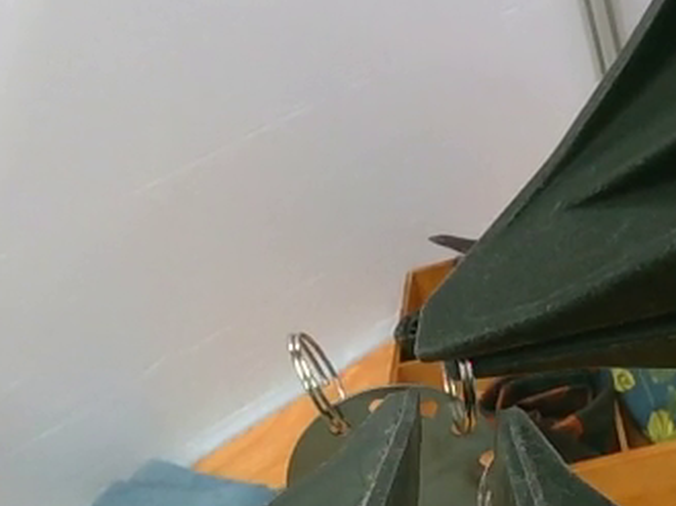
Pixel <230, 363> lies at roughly 78 centimetres from the camera.
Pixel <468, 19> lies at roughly 81 centimetres from the camera.
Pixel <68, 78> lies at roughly 68 centimetres from the camera.
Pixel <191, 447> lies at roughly 77 centimetres from the camera.
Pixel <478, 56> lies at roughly 82 centimetres from the camera.
